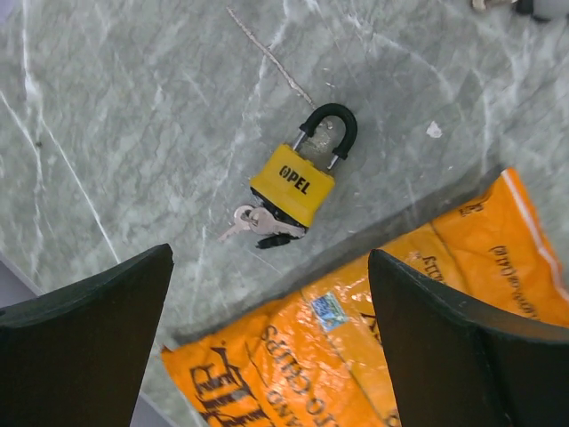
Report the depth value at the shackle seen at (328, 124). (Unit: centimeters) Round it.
23 cm
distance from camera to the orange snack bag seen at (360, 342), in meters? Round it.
0.24 m
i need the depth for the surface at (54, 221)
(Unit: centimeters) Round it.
29 cm
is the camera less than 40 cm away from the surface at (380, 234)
yes
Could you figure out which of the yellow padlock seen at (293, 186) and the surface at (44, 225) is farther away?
the surface at (44, 225)
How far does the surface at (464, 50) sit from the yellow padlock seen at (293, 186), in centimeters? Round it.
13 cm
